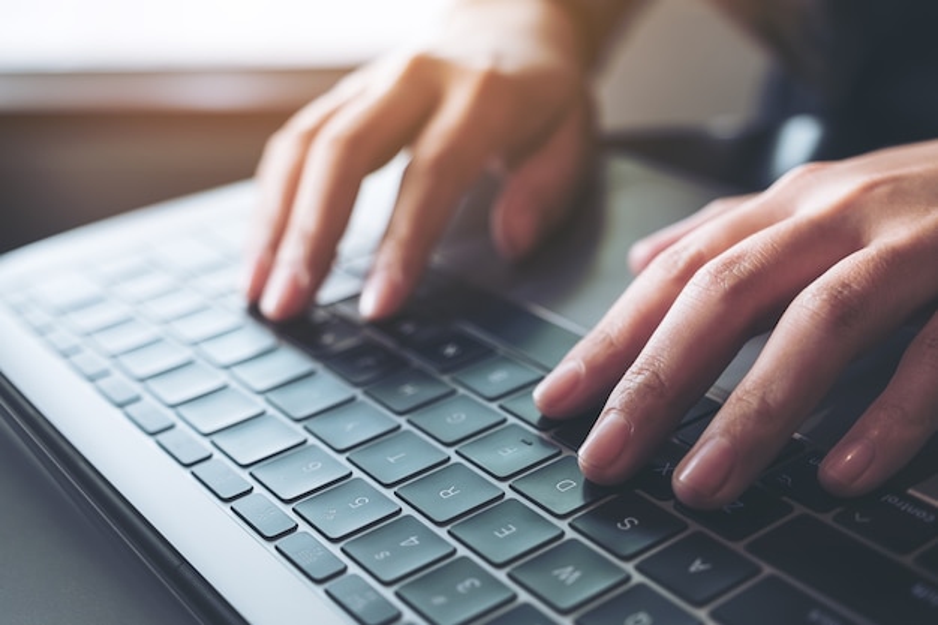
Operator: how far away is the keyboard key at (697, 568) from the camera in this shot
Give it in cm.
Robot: 28.9 centimeters, roughly.
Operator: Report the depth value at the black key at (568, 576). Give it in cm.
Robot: Close to 29.1 centimeters.
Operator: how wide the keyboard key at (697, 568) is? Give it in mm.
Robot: Roughly 13 millimeters.
